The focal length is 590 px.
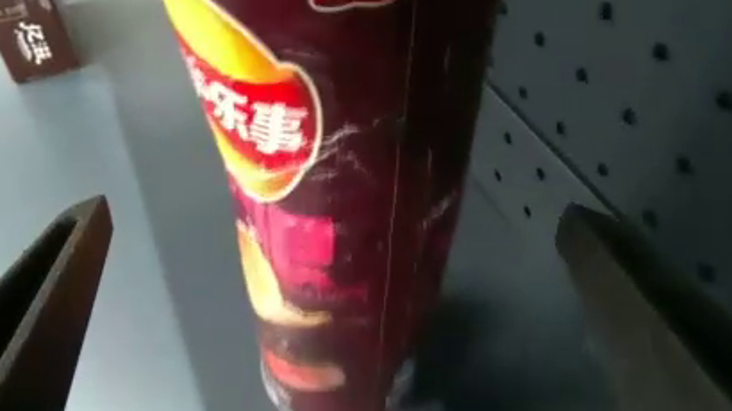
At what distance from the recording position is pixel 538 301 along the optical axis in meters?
0.286

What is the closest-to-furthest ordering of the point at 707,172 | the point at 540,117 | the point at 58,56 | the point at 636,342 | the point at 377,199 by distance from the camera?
the point at 636,342 → the point at 377,199 → the point at 707,172 → the point at 540,117 → the point at 58,56

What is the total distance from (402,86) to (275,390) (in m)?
0.155

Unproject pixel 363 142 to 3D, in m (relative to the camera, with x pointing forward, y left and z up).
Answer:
(0.113, 0.001, 0.012)

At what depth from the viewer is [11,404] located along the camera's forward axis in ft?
0.240

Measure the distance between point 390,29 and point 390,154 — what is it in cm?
2.7

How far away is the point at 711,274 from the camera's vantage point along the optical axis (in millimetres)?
202

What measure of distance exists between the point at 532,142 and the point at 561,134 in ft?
0.056

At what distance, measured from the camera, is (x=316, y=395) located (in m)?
0.200

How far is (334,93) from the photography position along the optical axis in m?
0.105

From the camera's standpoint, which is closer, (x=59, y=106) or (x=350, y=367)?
(x=350, y=367)

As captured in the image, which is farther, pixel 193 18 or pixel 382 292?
pixel 382 292

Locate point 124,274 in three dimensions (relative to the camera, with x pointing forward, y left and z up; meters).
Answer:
(0.288, 0.125, -0.035)

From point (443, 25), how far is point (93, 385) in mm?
228

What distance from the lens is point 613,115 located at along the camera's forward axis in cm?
21.7

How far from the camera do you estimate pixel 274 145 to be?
112mm

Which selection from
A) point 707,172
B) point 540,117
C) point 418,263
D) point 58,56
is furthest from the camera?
point 58,56

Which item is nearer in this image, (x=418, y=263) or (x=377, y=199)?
(x=377, y=199)

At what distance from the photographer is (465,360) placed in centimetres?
27.1

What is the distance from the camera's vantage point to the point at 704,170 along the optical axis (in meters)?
0.194

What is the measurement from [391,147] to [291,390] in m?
0.122

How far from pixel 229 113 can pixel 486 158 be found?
199 millimetres

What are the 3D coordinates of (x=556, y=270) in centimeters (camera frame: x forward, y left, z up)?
(28.5, -8.7, -3.1)
